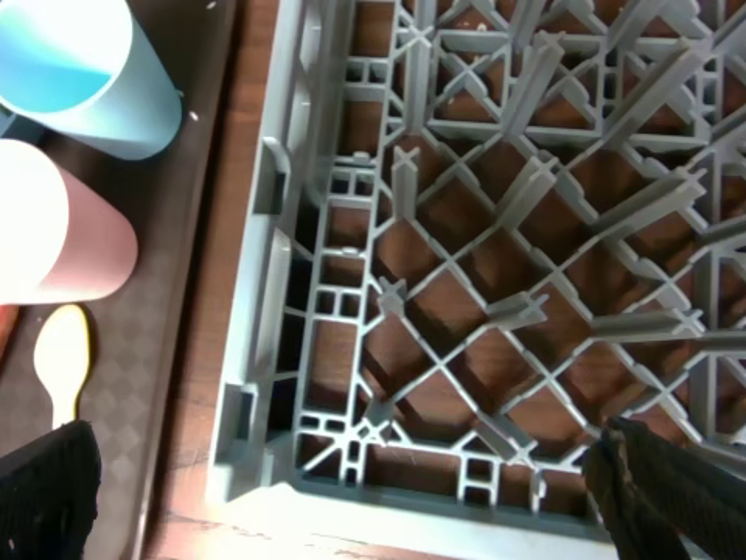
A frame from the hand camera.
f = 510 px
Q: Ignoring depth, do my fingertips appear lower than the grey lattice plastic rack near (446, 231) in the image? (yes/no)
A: yes
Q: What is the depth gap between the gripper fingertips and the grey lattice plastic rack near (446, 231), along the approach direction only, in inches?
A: 7.8 in
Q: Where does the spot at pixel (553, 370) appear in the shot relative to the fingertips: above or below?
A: above
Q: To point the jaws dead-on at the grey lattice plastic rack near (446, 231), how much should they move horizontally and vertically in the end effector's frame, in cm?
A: right by 6.0 cm; down by 2.3 cm
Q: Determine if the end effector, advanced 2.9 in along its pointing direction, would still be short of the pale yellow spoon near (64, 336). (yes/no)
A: yes
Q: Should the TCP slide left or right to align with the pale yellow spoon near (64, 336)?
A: left
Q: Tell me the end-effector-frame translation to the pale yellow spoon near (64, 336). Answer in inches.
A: left by 6.4 in; down by 3.3 in; forward by 7.2 in
